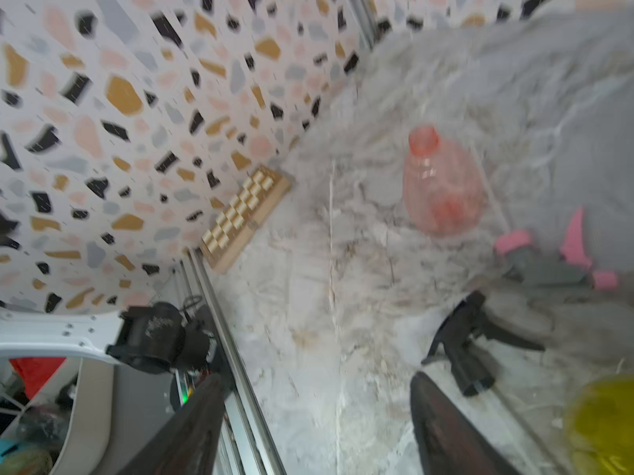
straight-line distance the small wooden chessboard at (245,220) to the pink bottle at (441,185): 16 inches
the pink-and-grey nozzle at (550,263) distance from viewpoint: 10 inches
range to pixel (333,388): 13 inches
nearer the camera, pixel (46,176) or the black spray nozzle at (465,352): The black spray nozzle at (465,352)
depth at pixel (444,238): 13 inches
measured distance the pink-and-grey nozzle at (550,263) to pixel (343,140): 16 inches
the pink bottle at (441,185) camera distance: 11 inches
